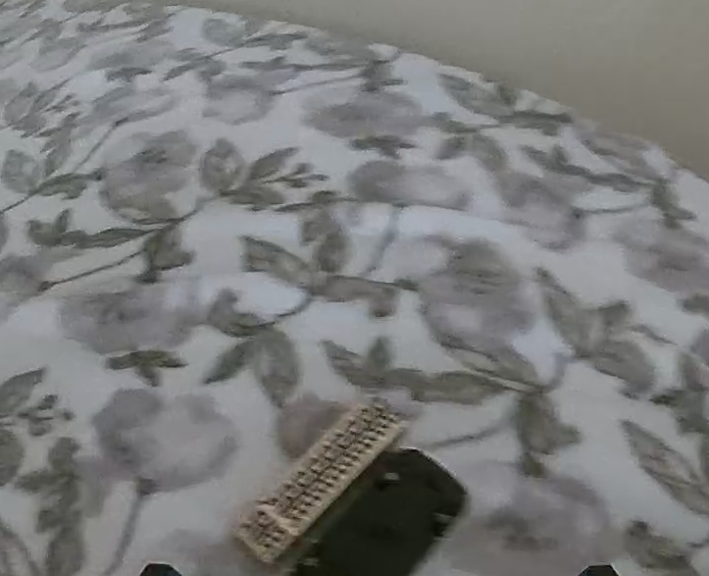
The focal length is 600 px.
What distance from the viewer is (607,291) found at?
0.298m

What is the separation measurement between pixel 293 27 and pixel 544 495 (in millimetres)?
405

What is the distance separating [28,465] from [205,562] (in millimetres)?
97

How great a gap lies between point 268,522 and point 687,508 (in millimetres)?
182

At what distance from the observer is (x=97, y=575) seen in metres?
0.207

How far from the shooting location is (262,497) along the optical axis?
21.6 centimetres

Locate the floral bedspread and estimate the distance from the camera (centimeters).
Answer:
(82, 231), 32.5 centimeters

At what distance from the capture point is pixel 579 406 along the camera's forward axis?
25.5cm

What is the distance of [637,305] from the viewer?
0.293m

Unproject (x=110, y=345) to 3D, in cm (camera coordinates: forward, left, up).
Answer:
(27.4, 11.7, -2.4)

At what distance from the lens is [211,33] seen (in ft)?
1.528

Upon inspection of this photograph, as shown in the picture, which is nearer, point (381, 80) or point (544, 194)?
point (544, 194)

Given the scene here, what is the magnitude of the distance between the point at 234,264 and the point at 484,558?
0.186 m

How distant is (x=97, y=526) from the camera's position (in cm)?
22.0

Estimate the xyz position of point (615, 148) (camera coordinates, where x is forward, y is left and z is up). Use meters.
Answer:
(0.376, -0.173, 0.101)

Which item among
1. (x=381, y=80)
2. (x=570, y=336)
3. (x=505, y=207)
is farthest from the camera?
(x=381, y=80)

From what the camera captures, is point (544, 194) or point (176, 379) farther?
point (544, 194)

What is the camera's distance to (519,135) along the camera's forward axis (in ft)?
1.240
